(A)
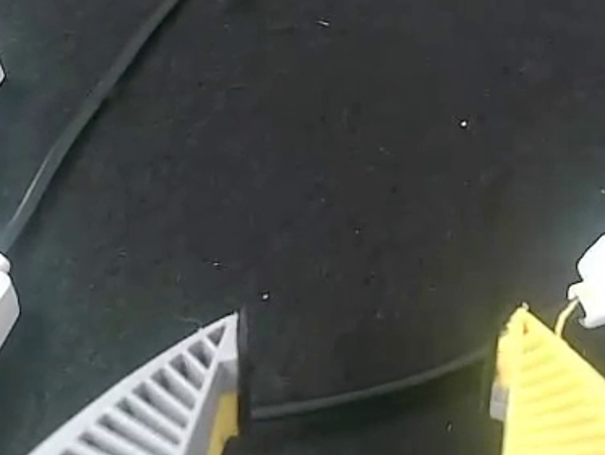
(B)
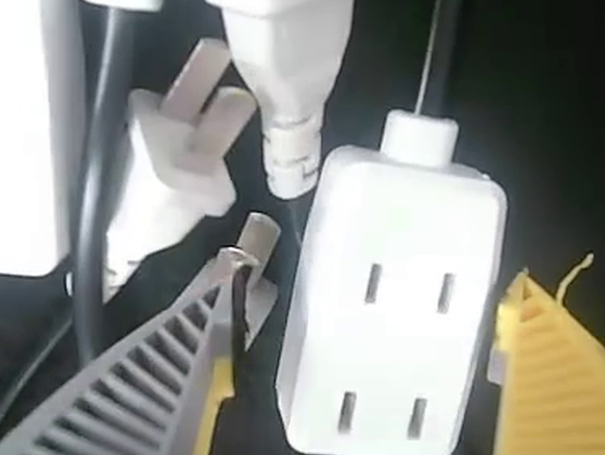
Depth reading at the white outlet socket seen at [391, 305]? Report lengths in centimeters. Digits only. 10.5
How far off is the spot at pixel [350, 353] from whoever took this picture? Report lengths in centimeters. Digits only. 10.6
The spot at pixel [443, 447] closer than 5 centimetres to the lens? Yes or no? no
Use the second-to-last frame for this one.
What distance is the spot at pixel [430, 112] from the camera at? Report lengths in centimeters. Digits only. 22.9
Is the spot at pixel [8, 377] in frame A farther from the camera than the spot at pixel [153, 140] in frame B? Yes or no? yes
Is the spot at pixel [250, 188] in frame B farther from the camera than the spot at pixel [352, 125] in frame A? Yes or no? no
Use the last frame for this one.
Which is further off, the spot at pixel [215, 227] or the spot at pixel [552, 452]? spot at pixel [215, 227]
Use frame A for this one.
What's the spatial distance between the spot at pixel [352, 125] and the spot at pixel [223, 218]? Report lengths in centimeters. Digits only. 5.1
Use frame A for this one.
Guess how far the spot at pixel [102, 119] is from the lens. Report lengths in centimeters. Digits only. 23.4
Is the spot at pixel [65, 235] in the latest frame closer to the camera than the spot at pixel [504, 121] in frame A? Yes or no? yes
